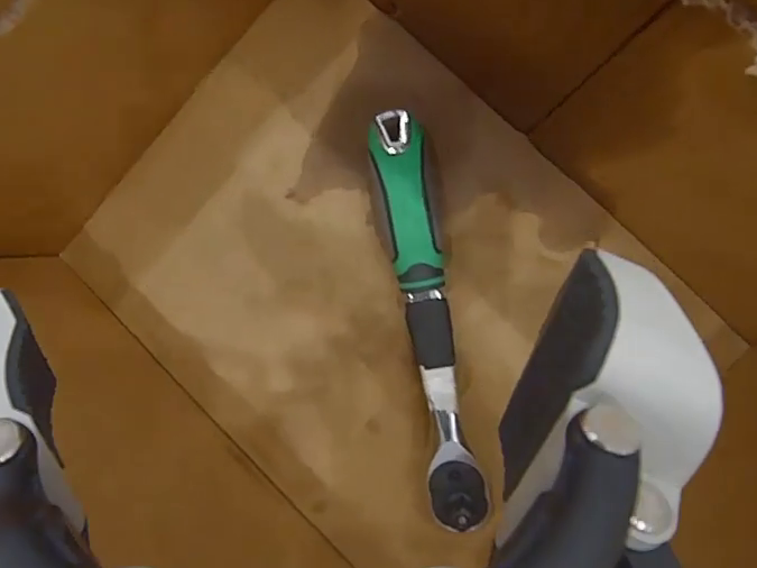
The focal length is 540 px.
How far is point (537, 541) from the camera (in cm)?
6.5
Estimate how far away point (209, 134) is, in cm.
29.3
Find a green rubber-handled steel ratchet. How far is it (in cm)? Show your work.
Location: (404, 170)
Edge pixels: (391, 111), (459, 531)
Span in pixels = sqrt((459 - 391)^2 + (531 - 111)^2) = 425 px
True span ≈ 19.7 cm
Depth = focal length * true span / span in pixels = 540 * 19.7 / 425 = 25.0 cm
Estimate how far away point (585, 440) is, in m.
0.07
